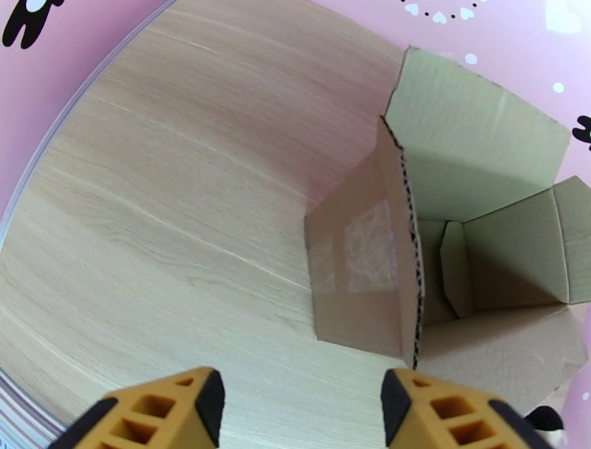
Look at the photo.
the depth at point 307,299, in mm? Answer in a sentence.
The range from the camera to point 307,299 is 314 millimetres.

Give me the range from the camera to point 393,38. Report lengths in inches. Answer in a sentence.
Relative to the camera, point 393,38 sits at a depth of 17.2 inches.

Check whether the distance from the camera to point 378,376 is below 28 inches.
yes

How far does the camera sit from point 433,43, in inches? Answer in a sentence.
The camera is separated from point 433,43 by 16.2 inches.

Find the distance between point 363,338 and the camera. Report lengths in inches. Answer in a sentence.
The camera sees point 363,338 at a depth of 8.0 inches.

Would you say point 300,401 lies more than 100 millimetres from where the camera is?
yes

